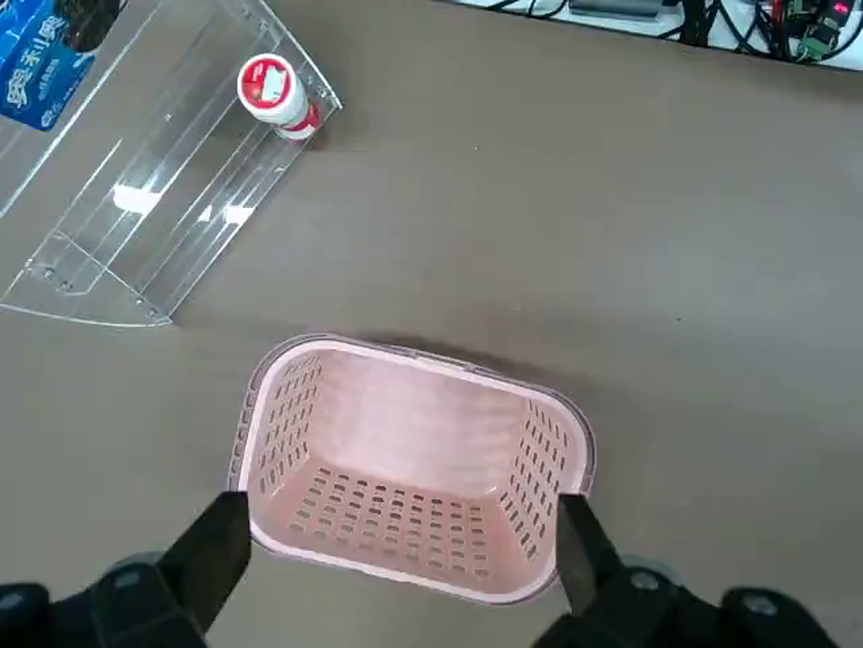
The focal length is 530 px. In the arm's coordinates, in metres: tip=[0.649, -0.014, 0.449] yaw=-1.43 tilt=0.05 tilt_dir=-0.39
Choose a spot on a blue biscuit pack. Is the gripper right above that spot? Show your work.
Blue biscuit pack: pixel (51, 39)
Where the gripper would land: (421, 363)
Offset right in the picture: about -0.237 m
Offset up in the picture: about 0.226 m
Picture right, in the arm's axes = (cos(yaw), sin(yaw)) = (cos(-1.43), sin(-1.43)) = (0.140, -0.990)
Picture up, in the arm's axes = (-sin(yaw), cos(yaw)) = (0.990, 0.140)
Move = offset right * picture right + offset up * picture up = -0.237 * (0.140, -0.990) + 0.226 * (0.990, 0.140) = (0.191, 0.266) m
New position = tip + move = (0.649, -0.014) + (0.191, 0.266) = (0.840, 0.252) m
Distance to move = sqrt(0.191^2 + 0.266^2) = 0.327 m
Lined up (within 0.02 m)? 0.327 >= 0.02, so no
